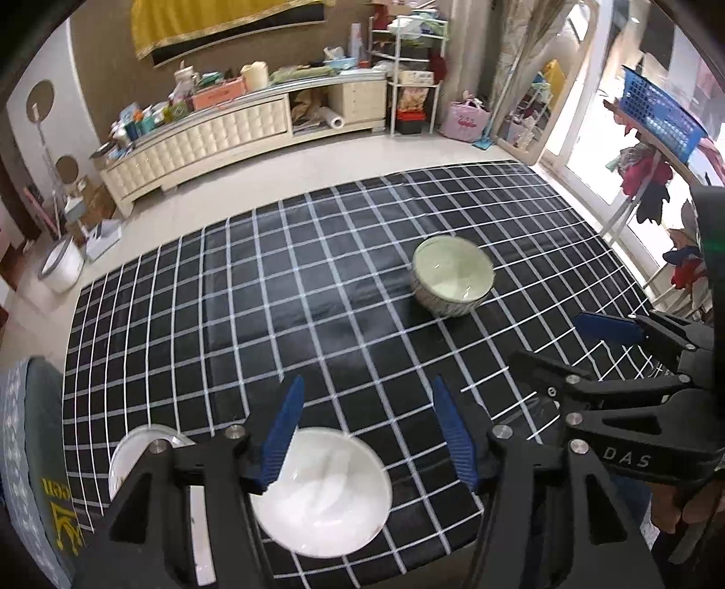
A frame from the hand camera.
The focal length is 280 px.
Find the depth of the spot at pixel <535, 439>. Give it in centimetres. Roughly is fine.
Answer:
25
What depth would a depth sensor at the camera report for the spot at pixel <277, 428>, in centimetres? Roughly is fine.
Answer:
8
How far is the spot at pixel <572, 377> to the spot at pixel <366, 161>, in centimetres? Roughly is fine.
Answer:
143
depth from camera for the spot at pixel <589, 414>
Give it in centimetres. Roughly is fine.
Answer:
7
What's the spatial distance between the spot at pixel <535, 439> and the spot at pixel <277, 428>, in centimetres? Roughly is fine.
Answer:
31
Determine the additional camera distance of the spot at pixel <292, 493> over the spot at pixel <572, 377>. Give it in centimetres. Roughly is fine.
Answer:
12
